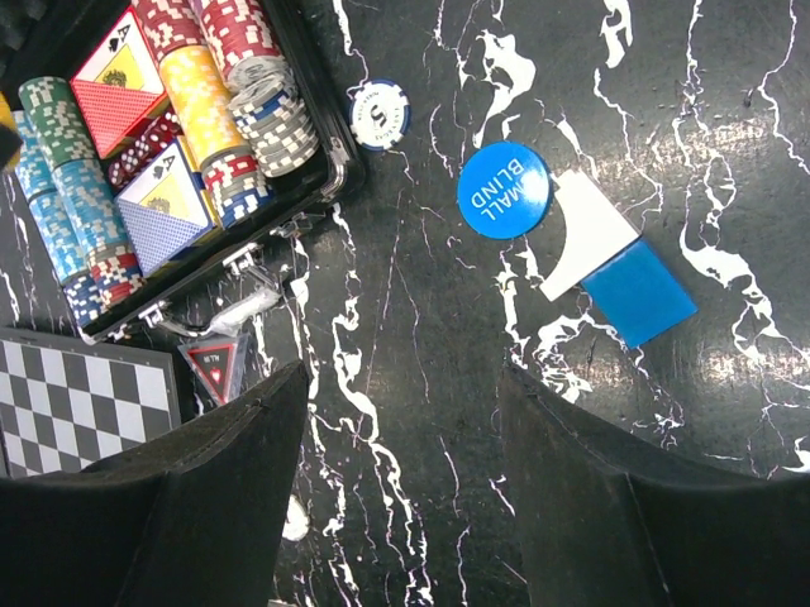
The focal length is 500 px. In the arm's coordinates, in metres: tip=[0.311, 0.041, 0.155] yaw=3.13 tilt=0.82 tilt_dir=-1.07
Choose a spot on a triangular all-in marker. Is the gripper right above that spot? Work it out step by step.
Triangular all-in marker: at (215, 361)
Spot straight below the gripper: (523, 306)
Offset right in the picture ≈ -0.232 m
Offset up in the picture ≈ -0.061 m
Picture right, in the arm's axes = (cos(yaw), sin(yaw)) = (cos(3.13), sin(3.13)) = (-1.000, 0.012)
Picture up, in the arm's axes = (-sin(yaw), cos(yaw)) = (-0.012, -1.000)
Move = offset right × picture right + offset up × picture up = -0.232 × (-1.000, 0.012) + (-0.061) × (-0.012, -1.000) = (0.233, 0.058) m
Target = tip + move = (0.311, 0.041) + (0.233, 0.058) = (0.544, 0.099) m
Length of the move = √(0.233² + 0.058²) = 0.240 m
Lined up (within 0.02 m)? 0.240 ≥ 0.02, so no
